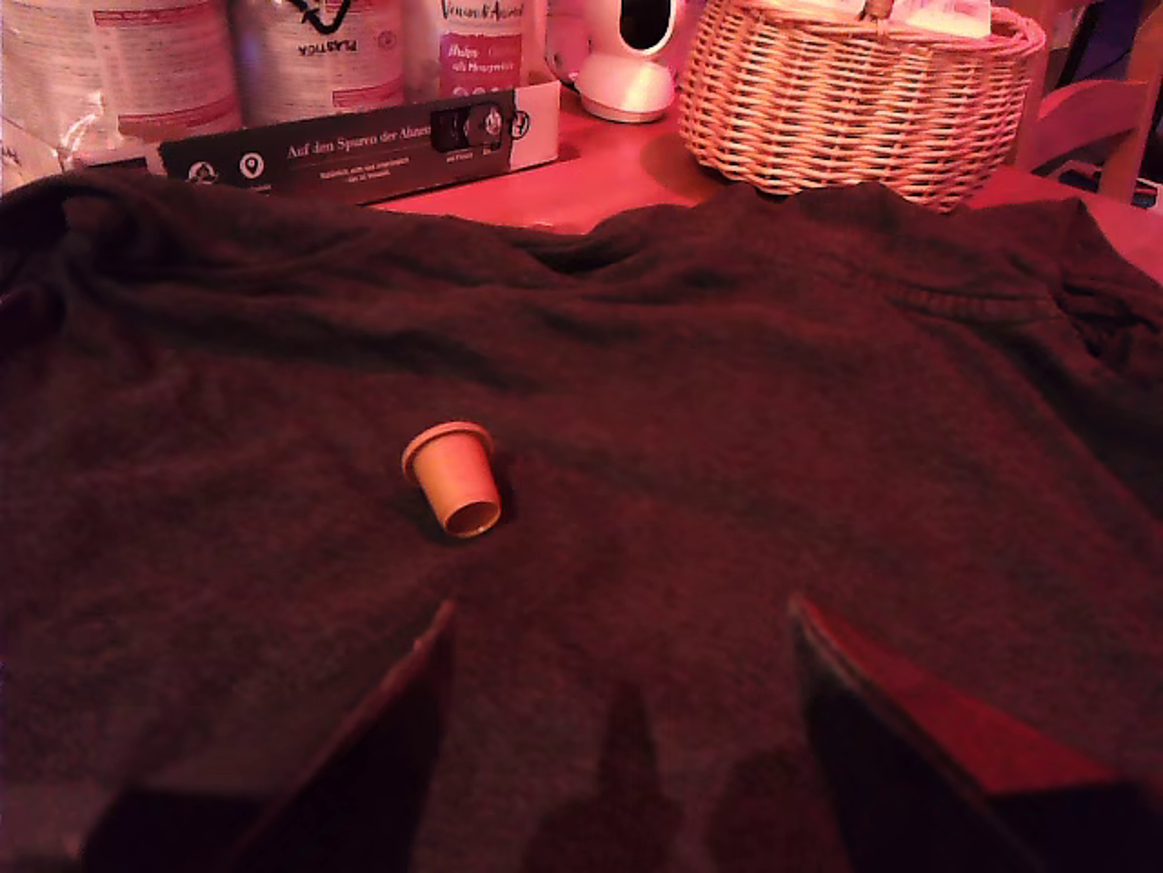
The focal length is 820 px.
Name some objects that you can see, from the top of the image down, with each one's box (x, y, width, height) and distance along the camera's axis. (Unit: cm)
1. wicker basket: [680, 0, 365, 211], 50.2 cm
2. wooden chair: [1012, 0, 151, 202], 78.5 cm
3. white camera: [574, 0, 111, 124], 65.3 cm
4. black cardboard box: [60, 80, 500, 124], 47.2 cm
5. dark shirt: [0, 173, 1163, 700], 29.0 cm
6. small orange cup: [402, 422, 100, 116], 26.5 cm

